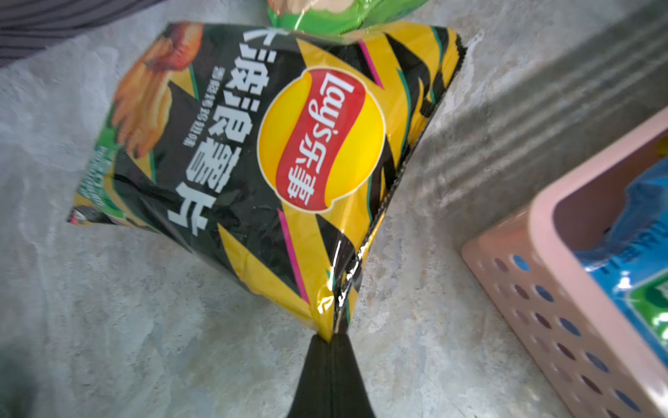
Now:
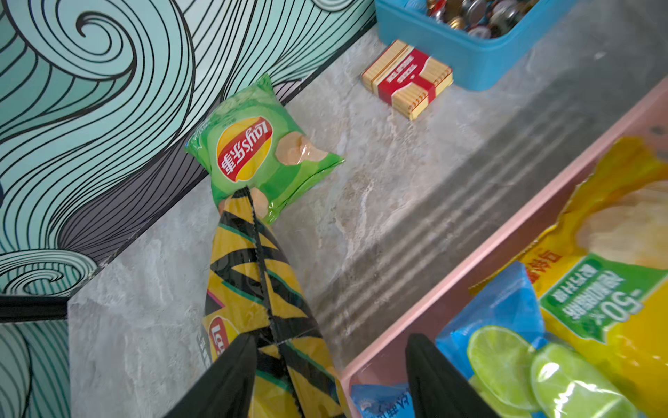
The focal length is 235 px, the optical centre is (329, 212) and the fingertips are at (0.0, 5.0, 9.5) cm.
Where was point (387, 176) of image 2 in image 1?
[503, 29]
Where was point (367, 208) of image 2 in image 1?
[474, 59]
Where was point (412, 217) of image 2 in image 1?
[536, 79]
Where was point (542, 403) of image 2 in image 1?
out of view
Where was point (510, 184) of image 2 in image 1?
[659, 61]
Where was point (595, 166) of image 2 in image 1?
out of view
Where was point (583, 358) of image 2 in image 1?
out of view
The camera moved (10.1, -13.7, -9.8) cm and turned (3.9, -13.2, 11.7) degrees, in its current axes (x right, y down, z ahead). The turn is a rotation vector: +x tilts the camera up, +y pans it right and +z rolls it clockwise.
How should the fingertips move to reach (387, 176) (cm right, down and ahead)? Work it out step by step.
In image 1: (503, 29)
Lens distortion: small
Without the rotation = (503, 29) rotated by (-3.9, 13.2, -11.7) degrees = (540, -21)
Disparity in y = -21 - 176 = -197 px
Pixels from centre = -21 - 212 = -233 px
Depth = (focal length · move down - pixels from centre · move ahead) / disparity = (235 · (-13.7) - (-233) · (-9.8)) / (-197) = (-3219.5 - 2283.4) / (-197) = -5502.9 / (-197) = 27.9 cm
Right of the camera ≈ 6.9 cm
Down from the camera ≈ -4.0 cm
Offset = (right, down, depth) - fingertips = (6.9, -4.0, 27.9) - (0.0, 5.0, 9.5) = (6.9, -9.0, 18.4) cm
Would the fingertips close on that exact spot? no
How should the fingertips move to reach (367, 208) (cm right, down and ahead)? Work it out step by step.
In image 1: (474, 59)
Lens distortion: small
Without the rotation = (474, 59) rotated by (-3.9, 13.2, -11.7) degrees = (512, 23)
Disparity in y = 23 - 208 = -185 px
Pixels from centre = 23 - 212 = -189 px
Depth = (focal length · move down - pixels from centre · move ahead) / disparity = (235 · (-13.7) - (-189) · (-9.8)) / (-185) = (-3219.5 - 1852.2) / (-185) = -5071.7 / (-185) = 27.4 cm
Right of the camera = (x - centre x) · depth / focal length = (367 - 329) · 27.4 / 235 = 4.4 cm
Down from the camera = (y - centre y) · depth / focal length = (208 - 212) · 27.4 / 235 = -0.5 cm
Offset = (right, down, depth) - fingertips = (4.4, -0.5, 27.4) - (0.0, 5.0, 9.5) = (4.4, -5.5, 17.9) cm
Would the fingertips close on that exact spot? no
